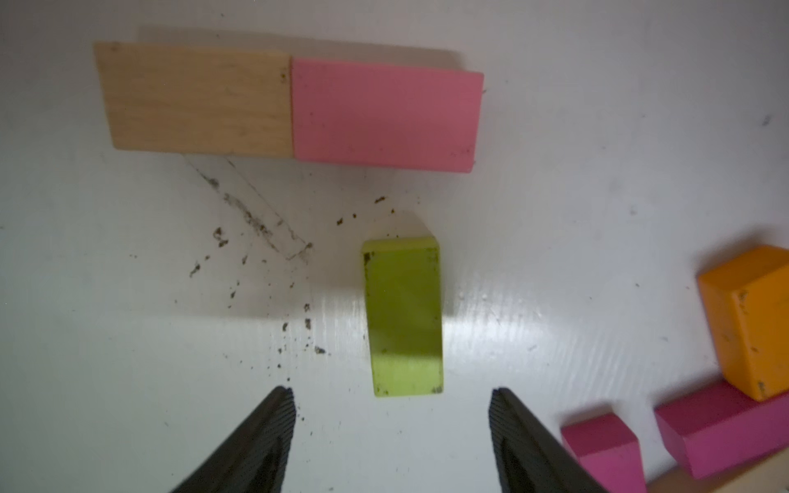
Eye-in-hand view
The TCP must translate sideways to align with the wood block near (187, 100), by six centimetres to the left.
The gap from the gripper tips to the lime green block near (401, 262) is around four centimetres.
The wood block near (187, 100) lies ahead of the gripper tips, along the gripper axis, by three centimetres.
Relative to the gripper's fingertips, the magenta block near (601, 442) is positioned ten centimetres to the right, five centimetres down and one centimetre forward.
